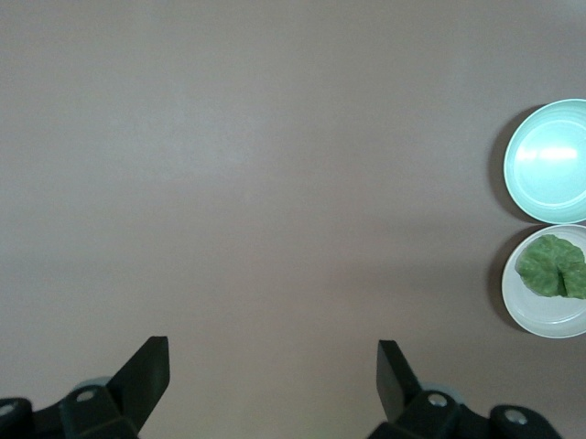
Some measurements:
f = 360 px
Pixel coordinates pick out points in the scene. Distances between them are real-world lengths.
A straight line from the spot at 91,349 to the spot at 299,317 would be 39.7 cm long.
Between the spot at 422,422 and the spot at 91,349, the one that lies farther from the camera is the spot at 91,349.
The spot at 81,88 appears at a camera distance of 59.7 cm.
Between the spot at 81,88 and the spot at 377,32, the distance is 50.5 cm.
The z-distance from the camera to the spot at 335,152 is 60.0 cm.
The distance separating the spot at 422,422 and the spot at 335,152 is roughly 53.5 cm.
